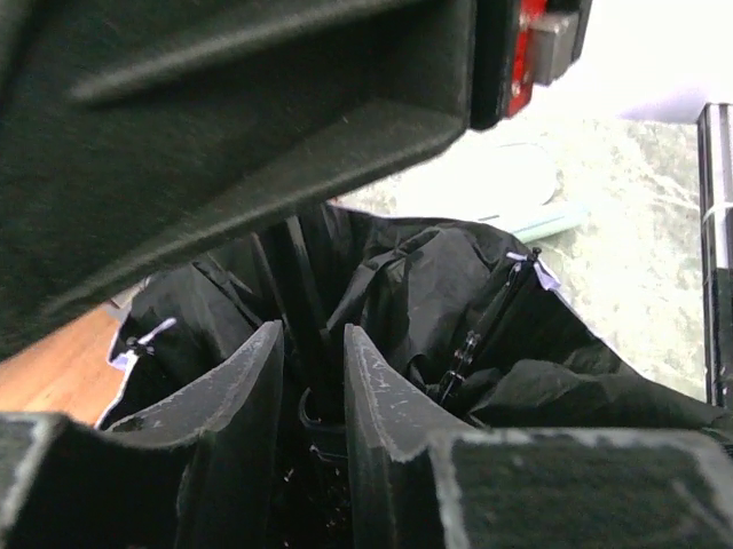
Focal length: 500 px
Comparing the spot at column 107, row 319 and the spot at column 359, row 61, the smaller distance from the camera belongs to the spot at column 359, row 61.
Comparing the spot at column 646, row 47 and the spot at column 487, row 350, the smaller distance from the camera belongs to the spot at column 487, row 350.
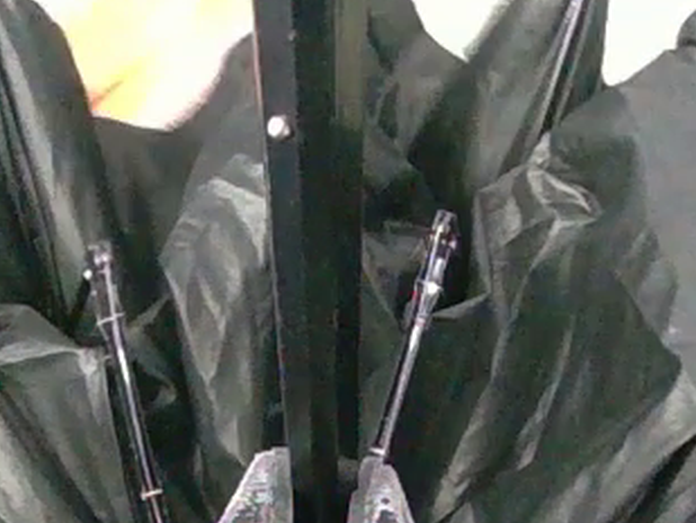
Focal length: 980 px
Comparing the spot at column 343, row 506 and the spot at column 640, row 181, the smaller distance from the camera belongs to the spot at column 343, row 506.
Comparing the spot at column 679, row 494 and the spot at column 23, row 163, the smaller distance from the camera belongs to the spot at column 679, row 494.
